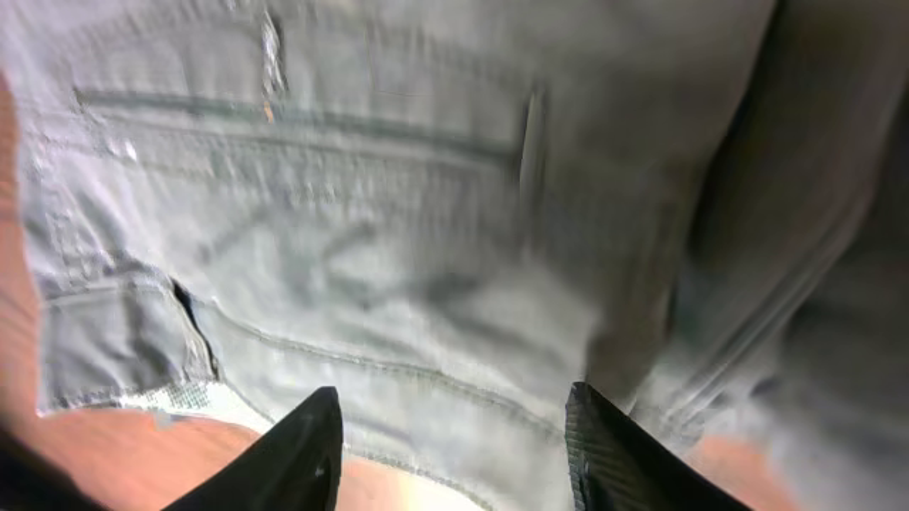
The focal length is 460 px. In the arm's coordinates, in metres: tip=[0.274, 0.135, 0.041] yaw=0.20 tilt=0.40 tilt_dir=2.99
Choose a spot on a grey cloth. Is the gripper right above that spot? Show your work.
Grey cloth: at (364, 192)
Spot straight below the gripper: (510, 325)
Offset right in the picture: about -0.050 m
Offset up in the picture: about 0.038 m
Picture right, in the arm's axes = (cos(yaw), sin(yaw)) = (cos(0.20), sin(0.20)) = (0.980, 0.199)
Picture up, in the arm's axes = (-sin(yaw), cos(yaw)) = (-0.199, 0.980)
Move = offset right * picture right + offset up * picture up = -0.050 * (0.980, 0.199) + 0.038 * (-0.199, 0.980) = (-0.057, 0.027) m
Goal = tip + move = (0.274, 0.135) + (-0.057, 0.027) = (0.217, 0.162) m
Distance to move = sqrt((-0.057)^2 + 0.027^2) = 0.063 m
Lined up (within 0.02 m)? 0.063 >= 0.02, so no
